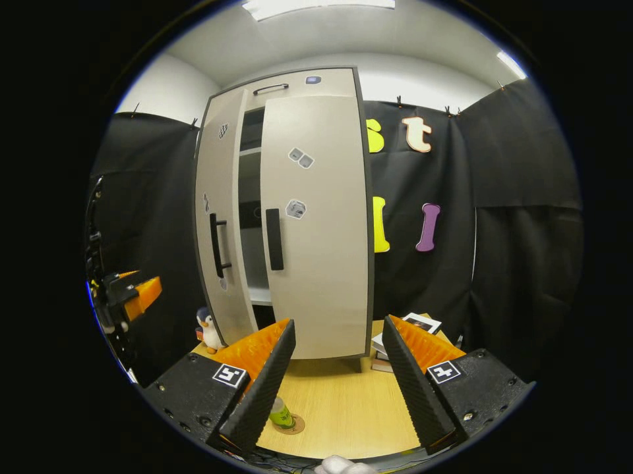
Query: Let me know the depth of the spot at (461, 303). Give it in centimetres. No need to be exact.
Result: around 100 cm
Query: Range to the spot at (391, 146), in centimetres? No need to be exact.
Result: around 95 cm
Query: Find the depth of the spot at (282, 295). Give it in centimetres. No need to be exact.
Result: around 49 cm
